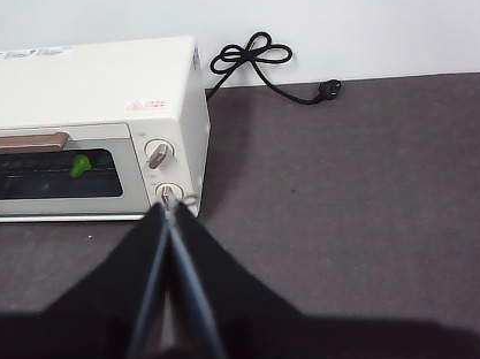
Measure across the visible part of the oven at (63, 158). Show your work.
Physical size ~ 26.3 cm
Edge pixels: (55, 47), (68, 219)
Size in pixels = sqrt((68 - 55)**2 + (219 - 47)**2) = 172 px
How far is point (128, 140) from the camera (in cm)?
64.6
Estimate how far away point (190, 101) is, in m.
0.70
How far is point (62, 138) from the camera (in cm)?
64.2
